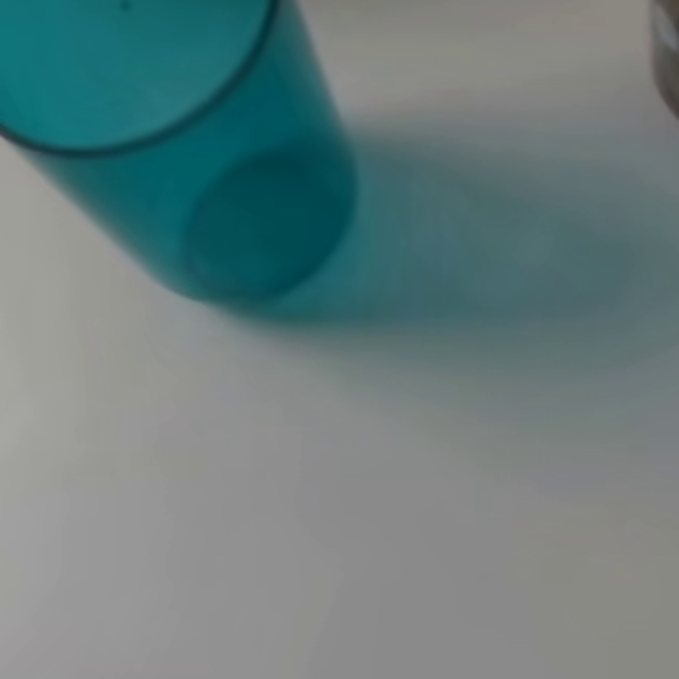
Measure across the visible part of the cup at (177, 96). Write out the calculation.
Real size ≈ 7.1 cm
Edges: (22, 153), (311, 48)
Size in pixels = √((311 − 22)² + (153 − 48)²) = 307 px
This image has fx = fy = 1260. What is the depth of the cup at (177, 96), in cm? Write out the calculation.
Depth = focal length × real size / size in pixels = 1260 × 7.1 / 307 = 29.1 cm
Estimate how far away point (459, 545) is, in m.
0.312
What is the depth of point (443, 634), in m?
0.307
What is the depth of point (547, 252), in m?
0.329
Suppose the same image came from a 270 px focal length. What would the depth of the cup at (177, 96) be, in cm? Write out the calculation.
Depth = focal length × real size / size in pixels = 270 × 7.1 / 307 = 6.2 cm
